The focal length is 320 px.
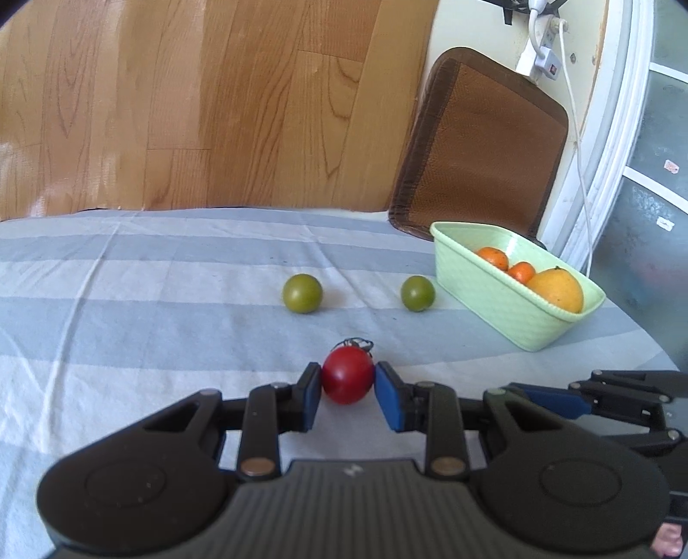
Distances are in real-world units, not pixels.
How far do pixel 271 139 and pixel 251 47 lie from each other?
13.1cm

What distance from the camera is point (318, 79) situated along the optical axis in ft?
1.17

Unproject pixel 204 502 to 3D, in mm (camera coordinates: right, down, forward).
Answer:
(-26, 41, 45)

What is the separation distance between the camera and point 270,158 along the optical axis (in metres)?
0.40

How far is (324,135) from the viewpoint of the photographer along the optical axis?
0.40 metres

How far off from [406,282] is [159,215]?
0.962ft

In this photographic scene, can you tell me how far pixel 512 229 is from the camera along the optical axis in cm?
59.3

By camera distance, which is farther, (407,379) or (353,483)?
(407,379)

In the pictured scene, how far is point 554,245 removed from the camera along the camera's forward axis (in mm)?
629

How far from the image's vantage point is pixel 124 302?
0.18m

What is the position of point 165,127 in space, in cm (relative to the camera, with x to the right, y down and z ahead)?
(-22.2, -19.1, 32.5)

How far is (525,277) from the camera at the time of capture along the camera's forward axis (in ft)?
0.96

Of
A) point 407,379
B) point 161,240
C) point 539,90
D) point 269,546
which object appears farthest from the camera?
point 539,90

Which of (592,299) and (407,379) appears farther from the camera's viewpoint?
(592,299)

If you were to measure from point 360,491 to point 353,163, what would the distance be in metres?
0.44

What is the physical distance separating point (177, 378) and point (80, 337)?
77 mm

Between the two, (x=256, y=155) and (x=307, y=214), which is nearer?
(x=256, y=155)

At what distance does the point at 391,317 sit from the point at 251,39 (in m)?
0.36

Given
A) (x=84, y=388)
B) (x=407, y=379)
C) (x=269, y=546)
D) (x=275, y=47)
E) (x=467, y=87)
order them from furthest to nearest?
1. (x=467, y=87)
2. (x=275, y=47)
3. (x=407, y=379)
4. (x=84, y=388)
5. (x=269, y=546)

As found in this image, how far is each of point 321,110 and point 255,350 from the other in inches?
13.11

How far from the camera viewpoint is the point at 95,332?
155 millimetres

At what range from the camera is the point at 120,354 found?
14.9 cm

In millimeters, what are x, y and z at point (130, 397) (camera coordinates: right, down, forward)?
(-109, 58, 129)
